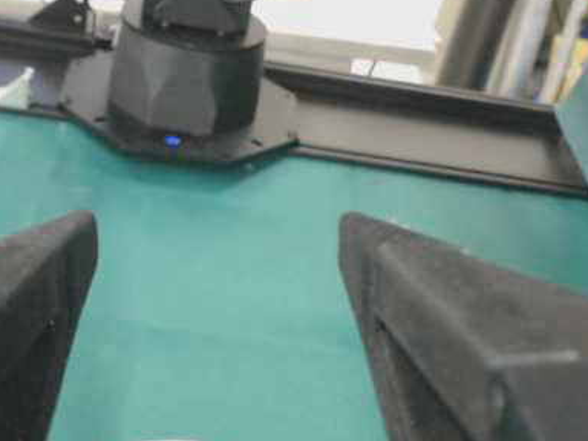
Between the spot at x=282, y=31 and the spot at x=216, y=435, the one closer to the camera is the spot at x=216, y=435.
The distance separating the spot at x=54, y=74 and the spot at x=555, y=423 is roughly 34.8 inches.
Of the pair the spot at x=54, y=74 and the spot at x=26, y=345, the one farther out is the spot at x=54, y=74.
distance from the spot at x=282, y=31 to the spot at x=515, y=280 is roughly 47.3 inches
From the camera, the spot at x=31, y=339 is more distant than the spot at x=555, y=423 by 1.4 inches.
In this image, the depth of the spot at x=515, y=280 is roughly 4.6 inches.
